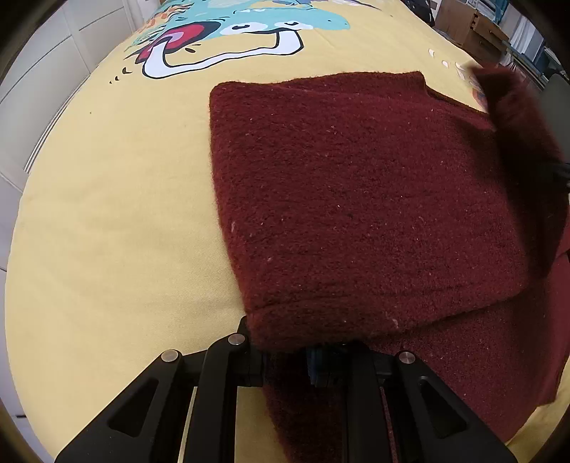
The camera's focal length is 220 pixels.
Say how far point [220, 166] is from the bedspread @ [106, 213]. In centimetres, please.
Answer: 11.1
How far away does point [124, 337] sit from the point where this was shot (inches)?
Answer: 4.1
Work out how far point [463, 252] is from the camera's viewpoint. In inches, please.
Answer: 4.3
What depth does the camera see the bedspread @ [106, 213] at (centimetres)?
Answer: 13.2
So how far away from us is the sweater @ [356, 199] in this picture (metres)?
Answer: 0.117
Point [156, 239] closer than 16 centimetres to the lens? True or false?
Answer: True
